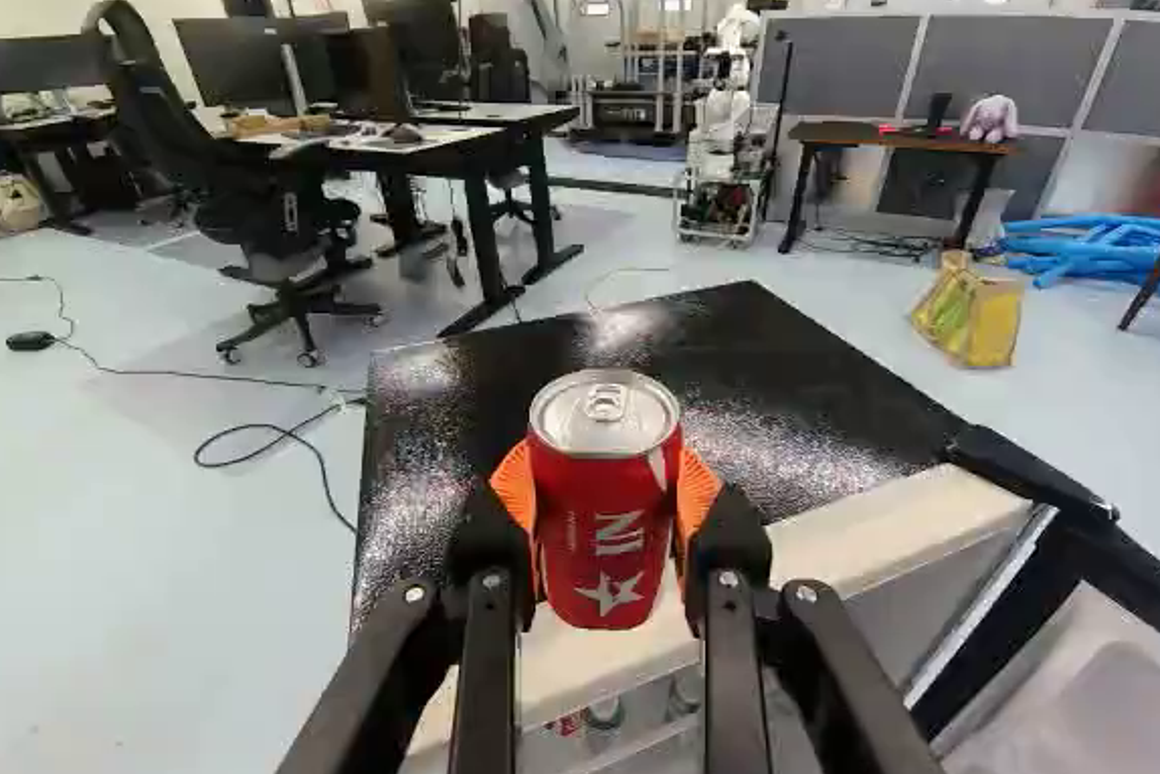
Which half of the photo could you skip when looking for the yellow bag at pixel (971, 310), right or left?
left
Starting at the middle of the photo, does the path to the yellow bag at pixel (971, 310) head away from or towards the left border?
away from
